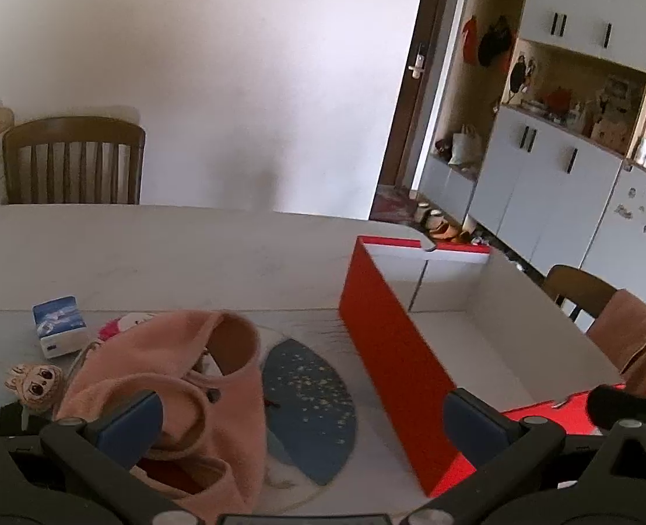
If you stretched a string from the surface at column 179, row 51 straight to the surface at column 516, row 78, how long would it be? Reply in plain English.
The distance separating the surface at column 179, row 51 and the surface at column 516, row 78 is roughly 7.1 feet.

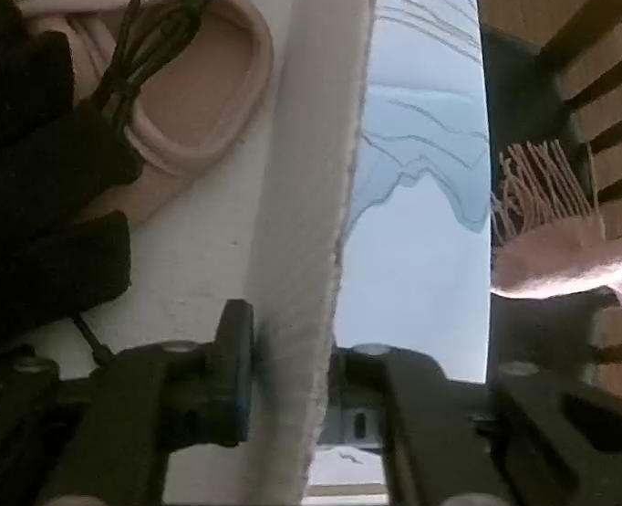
If you stretched a string from the surface at column 552, row 453 straight to the surface at column 118, row 191, how long would it be? Reply in plain English.
The distance separating the surface at column 552, row 453 and the surface at column 118, row 191 is roughly 0.5 feet.

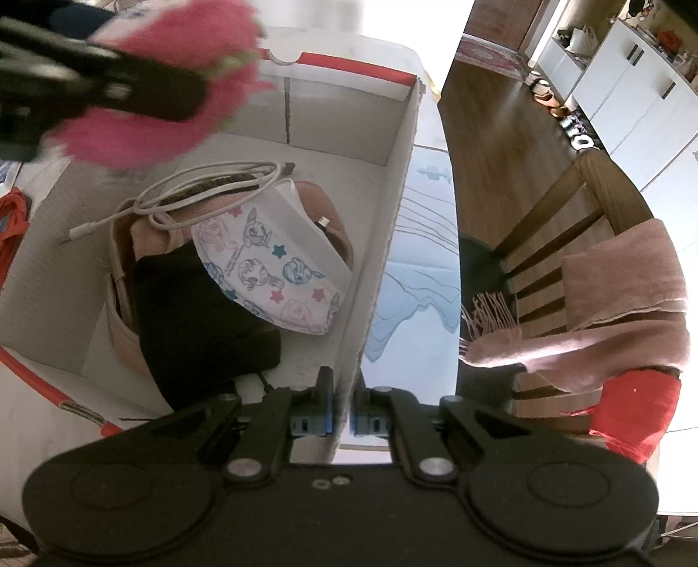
If you stretched a string from the surface at column 575, row 81 straight to the surface at column 463, row 159, how long would it be? Reply in plain English.
The distance separating the surface at column 575, row 81 and the surface at column 463, row 159 is roughly 3.2 feet.

